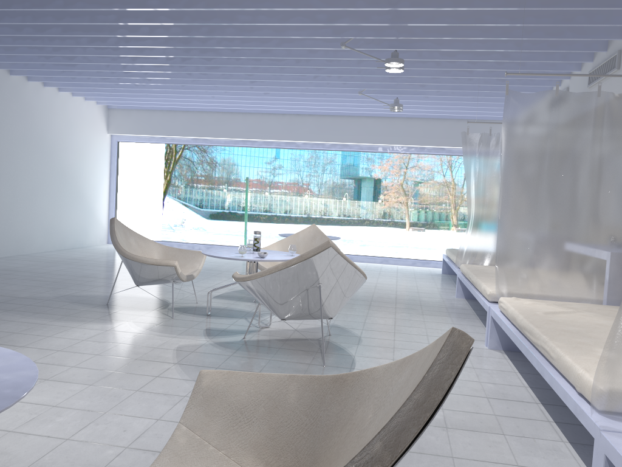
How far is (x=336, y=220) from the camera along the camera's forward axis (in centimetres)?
1091

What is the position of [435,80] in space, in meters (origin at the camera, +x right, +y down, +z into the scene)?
(1.47, -1.80, 6.35)

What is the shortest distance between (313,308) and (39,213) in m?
6.15

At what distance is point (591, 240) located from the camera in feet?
12.5

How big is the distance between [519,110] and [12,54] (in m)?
5.48

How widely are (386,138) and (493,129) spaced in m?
1.71

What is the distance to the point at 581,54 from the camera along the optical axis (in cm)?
511

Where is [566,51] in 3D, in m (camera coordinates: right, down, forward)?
(2.29, -1.63, 4.82)

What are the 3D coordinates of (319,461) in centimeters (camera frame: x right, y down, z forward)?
(2, 57, 134)

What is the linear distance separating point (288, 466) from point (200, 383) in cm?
36

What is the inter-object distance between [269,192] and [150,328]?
7340 millimetres

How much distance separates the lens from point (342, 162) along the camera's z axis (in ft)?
35.5

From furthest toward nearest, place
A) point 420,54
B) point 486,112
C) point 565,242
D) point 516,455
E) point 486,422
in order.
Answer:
point 486,112 > point 420,54 > point 565,242 > point 486,422 > point 516,455

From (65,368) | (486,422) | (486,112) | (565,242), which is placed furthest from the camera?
(486,112)

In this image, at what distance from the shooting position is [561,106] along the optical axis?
12.4 ft

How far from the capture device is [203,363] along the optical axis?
3.17m

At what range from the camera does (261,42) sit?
525 cm

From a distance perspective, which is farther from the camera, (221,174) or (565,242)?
(221,174)

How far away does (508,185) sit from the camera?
3.86 metres

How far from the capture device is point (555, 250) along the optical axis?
3.81 meters

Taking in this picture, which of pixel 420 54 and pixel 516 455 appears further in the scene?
pixel 420 54

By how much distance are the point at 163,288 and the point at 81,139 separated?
4564 millimetres

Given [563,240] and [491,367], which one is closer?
[491,367]
